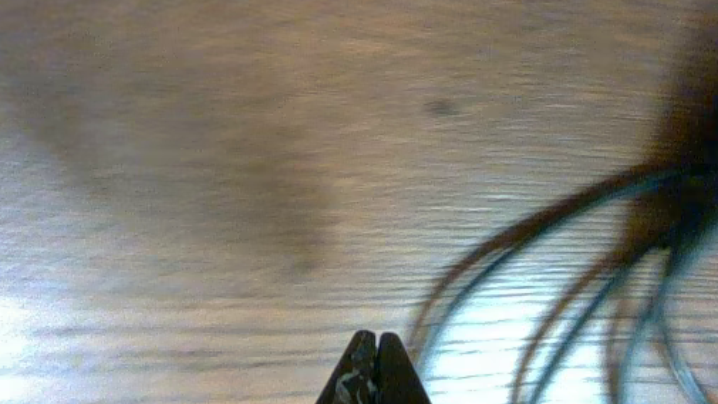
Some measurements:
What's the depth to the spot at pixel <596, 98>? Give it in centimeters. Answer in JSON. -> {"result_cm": 10.7}
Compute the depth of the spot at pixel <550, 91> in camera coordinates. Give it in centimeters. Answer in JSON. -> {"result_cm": 10.6}
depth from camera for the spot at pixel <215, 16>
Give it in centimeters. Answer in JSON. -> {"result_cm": 9.4}
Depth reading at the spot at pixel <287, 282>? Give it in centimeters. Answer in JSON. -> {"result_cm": 11.4}
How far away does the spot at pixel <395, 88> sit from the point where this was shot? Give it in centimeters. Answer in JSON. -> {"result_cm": 10.2}
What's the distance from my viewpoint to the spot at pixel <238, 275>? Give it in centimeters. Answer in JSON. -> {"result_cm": 11.2}
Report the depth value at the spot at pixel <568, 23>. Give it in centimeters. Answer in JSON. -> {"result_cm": 10.1}
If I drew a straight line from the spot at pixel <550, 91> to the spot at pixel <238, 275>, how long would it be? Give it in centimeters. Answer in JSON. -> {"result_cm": 8.6}
